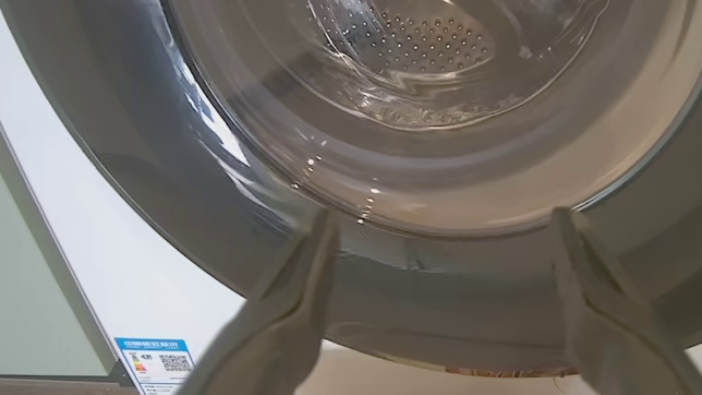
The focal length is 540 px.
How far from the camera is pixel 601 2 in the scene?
1.055ft

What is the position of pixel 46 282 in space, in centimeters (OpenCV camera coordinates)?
(-26.9, 7.4, 54.3)

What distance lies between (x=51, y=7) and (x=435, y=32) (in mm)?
226

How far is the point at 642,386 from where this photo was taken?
0.067m

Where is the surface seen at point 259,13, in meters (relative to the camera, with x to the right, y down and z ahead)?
(-0.060, -0.122, 0.368)

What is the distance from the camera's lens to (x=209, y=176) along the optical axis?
1.339 feet

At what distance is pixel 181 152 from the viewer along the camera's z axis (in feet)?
1.306

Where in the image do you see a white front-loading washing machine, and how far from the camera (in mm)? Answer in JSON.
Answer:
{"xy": [91, 263], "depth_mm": 517}

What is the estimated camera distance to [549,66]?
35.9cm

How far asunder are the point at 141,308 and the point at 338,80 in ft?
0.986

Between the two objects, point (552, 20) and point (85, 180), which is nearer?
point (552, 20)

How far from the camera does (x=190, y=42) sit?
14.86 inches

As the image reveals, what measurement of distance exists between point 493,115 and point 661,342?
336 mm

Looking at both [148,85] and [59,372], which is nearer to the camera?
[148,85]

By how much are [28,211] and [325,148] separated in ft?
0.823

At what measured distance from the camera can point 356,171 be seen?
425 mm

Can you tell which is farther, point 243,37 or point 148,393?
point 148,393

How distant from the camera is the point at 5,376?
65.6 centimetres
